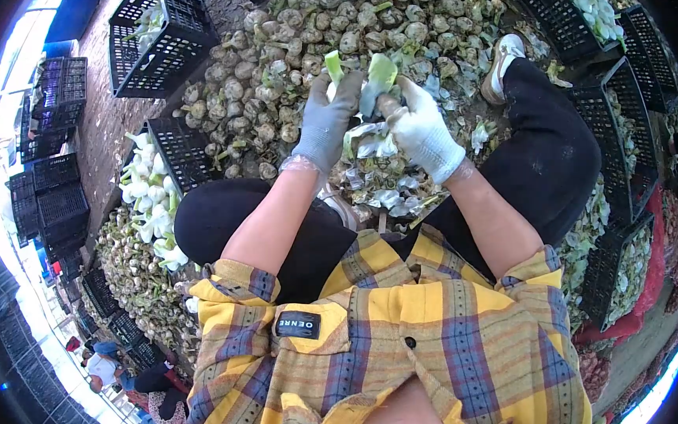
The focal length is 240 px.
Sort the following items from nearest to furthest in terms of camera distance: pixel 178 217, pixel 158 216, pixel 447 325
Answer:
pixel 447 325, pixel 178 217, pixel 158 216

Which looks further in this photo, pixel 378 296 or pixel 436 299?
pixel 378 296

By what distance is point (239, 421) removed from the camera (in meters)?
0.129

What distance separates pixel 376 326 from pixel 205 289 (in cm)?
19.1

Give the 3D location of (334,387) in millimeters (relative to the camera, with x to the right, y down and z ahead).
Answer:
(-3, 144, 161)

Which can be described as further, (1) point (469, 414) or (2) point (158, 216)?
(2) point (158, 216)

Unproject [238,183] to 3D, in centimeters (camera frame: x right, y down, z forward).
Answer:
(-13.3, -3.8, 30.1)

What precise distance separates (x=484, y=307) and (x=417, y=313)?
0.070 metres

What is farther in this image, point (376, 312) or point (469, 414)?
point (376, 312)

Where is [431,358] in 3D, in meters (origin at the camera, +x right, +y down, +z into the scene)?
(0.080, 0.125, 0.170)

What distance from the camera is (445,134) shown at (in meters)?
0.239

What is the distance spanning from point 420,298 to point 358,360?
9.0 cm

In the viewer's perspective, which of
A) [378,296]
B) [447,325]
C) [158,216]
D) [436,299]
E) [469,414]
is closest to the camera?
[469,414]

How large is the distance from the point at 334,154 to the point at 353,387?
0.250 metres

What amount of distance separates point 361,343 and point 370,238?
204 mm

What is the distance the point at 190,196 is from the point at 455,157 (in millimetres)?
343

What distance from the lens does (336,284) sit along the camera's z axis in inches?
13.53

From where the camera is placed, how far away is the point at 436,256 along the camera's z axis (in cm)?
32.7

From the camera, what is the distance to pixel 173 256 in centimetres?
59.9

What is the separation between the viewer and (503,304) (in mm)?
185

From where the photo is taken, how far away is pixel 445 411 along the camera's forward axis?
11.7cm

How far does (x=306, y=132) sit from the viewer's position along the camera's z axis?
0.277 metres

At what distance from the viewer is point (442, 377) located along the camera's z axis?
6.02 inches
